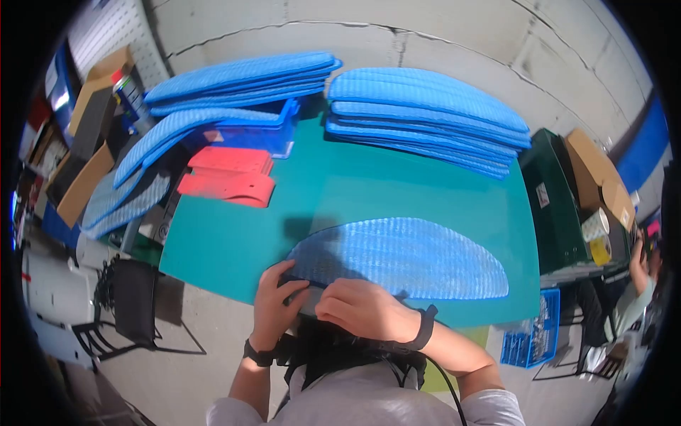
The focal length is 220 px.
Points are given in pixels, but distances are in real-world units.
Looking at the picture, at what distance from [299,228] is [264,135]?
0.220 meters

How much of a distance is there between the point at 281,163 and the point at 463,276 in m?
0.485

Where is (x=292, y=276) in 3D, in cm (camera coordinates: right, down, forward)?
(-9.9, 11.3, 38.1)

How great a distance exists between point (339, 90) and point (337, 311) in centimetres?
40.2

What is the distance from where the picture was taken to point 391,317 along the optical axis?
0.806ft

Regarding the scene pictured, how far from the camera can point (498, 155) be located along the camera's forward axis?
0.473 metres

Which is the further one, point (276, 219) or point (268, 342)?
point (276, 219)

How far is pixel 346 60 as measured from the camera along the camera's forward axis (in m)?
0.481

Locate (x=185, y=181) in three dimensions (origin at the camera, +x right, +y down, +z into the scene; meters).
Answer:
(-0.421, -0.088, 0.451)

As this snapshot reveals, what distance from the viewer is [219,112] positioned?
376 millimetres

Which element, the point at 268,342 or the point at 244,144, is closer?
the point at 268,342

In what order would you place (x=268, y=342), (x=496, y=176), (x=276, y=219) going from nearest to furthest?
(x=268, y=342), (x=276, y=219), (x=496, y=176)

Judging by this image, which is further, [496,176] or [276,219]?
[496,176]

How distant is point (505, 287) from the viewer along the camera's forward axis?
38.7 cm

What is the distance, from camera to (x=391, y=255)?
1.355 ft

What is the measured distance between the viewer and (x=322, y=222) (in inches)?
18.00

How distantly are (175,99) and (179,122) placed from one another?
0.140 metres

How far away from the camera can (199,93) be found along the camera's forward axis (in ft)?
1.233

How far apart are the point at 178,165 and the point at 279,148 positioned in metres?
0.399

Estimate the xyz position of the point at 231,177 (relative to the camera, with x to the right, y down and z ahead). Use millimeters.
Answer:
(-258, -85, 435)

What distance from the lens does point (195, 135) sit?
45.1 centimetres

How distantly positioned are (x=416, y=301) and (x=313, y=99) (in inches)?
22.83

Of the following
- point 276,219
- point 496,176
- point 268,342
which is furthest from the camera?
point 496,176
